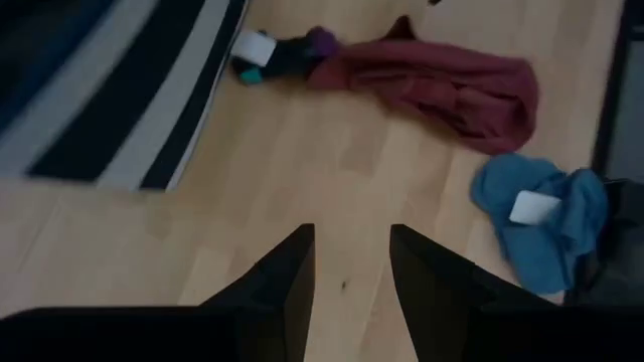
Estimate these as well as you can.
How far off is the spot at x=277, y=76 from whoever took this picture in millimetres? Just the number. 418
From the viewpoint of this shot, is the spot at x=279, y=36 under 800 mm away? Yes.
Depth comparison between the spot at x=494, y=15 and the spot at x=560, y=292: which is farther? spot at x=494, y=15
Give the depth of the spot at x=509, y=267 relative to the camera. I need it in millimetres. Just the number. 377
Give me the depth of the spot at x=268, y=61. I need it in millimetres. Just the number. 393
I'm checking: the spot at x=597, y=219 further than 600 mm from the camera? No.
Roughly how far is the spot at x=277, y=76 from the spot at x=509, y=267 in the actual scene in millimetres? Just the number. 366
